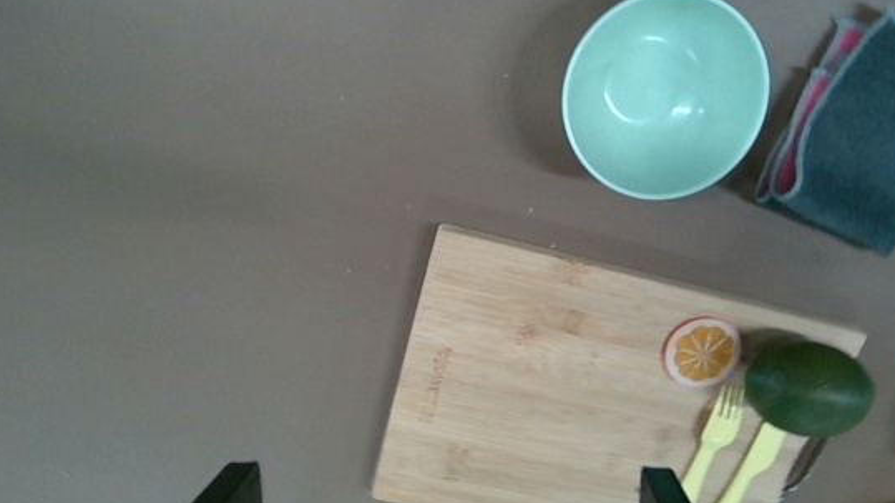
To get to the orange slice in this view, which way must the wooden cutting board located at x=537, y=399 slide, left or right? right
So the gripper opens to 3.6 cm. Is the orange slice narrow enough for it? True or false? false
